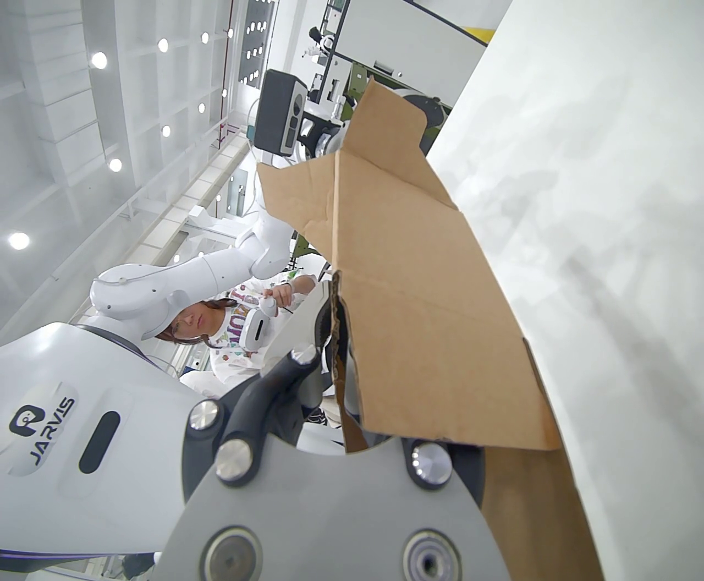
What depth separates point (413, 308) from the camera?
3.64 inches

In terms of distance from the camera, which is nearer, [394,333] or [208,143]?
[394,333]

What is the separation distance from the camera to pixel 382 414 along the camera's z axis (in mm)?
66

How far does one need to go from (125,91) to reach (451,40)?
16.811 ft

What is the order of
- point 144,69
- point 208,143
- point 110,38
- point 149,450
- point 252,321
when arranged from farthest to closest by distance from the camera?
point 208,143, point 144,69, point 110,38, point 252,321, point 149,450

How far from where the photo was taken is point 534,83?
0.293m

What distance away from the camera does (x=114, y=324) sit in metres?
0.418

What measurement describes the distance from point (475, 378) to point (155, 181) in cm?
655.0

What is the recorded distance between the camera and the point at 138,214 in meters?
4.848

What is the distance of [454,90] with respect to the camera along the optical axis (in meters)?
1.275

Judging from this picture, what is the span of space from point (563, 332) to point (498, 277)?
0.095m

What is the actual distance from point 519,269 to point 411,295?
0.236 metres

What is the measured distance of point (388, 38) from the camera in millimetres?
1206

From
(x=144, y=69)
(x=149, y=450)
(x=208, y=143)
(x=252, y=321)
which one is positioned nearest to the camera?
(x=149, y=450)

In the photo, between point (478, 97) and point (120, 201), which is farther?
point (120, 201)

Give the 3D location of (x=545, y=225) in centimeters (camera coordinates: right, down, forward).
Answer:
(20.1, -5.2, 24.7)

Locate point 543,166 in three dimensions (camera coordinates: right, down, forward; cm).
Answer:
(21.3, -11.7, 26.3)

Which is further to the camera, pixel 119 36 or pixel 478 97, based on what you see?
pixel 119 36

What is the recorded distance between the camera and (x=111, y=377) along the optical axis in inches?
13.02

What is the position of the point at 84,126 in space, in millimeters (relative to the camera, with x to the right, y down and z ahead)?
(-3828, -2239, 3580)

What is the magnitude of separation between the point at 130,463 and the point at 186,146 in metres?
6.930

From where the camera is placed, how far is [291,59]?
17.827 feet

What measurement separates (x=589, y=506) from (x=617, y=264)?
174 millimetres
